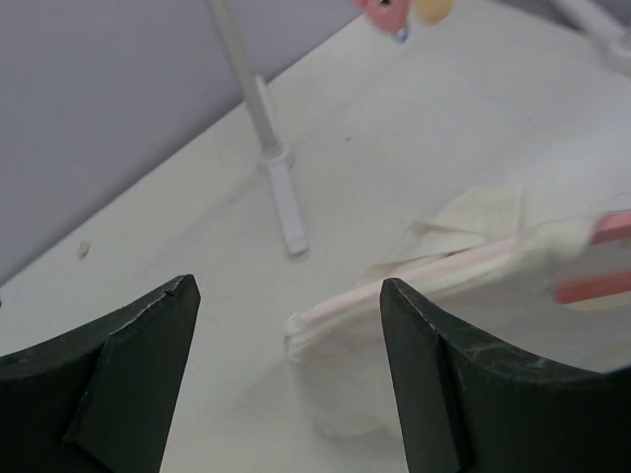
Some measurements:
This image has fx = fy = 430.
Question: How far does the surface at (x=461, y=12) lie from the point of view of this shot?
Answer: 0.78 metres

Question: what is distance of the surface at (x=139, y=229) to the camera
Answer: 0.69 metres

Question: Please determine whether the surface at (x=618, y=175) is closer to the camera than the surface at (x=338, y=111). Reply YES or NO.
Answer: YES

Question: If I'm looking through this camera, how far away is the surface at (x=117, y=275)?
Answer: 0.65 metres

Question: From the camera, how far is the surface at (x=49, y=81)?
Answer: 0.57 metres

Question: For the log: distance between the surface at (x=117, y=275) and the surface at (x=618, y=175)?
Answer: 0.72 metres

